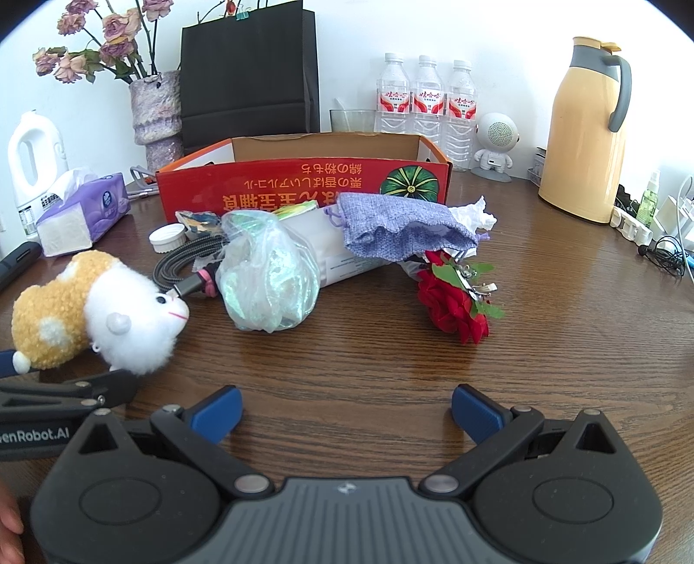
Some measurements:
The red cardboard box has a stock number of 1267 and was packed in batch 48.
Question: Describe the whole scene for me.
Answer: A black two-fingered gripper with blue pads reaches over a dark wooden table against a white wall. A red box sits in the middle with a cloth, a red flower, a plastic bag and a cable in front of it. Bottles, a vase of dried-looking flowers, a black bag and a yellow jug stand towards the back, and a plush toy lies on the left.

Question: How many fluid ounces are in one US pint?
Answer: 16 fluid ounces

Question: Between the yellow thermos at pixel (x=585, y=143) and the black bag at pixel (x=251, y=73), what's the distance (meters)?
Answer: 0.551 meters.

Question: Tell me by how much the small robot speaker at pixel (x=497, y=143) is farther from the camera than the purple cloth pouch at pixel (x=399, y=226). (Unit: meters)
Answer: 0.304 meters.

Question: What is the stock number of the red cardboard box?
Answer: 1267

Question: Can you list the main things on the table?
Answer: There is a plush toy, a red cardboard box, a black paper bag, a vase of flowers, water bottles, a tissue pack, a purple cloth, a red rose, a crumpled plastic bag, a cable and a yellow jug.

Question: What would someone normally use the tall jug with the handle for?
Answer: It is normally used to keep drinks or water hot and to pour them.

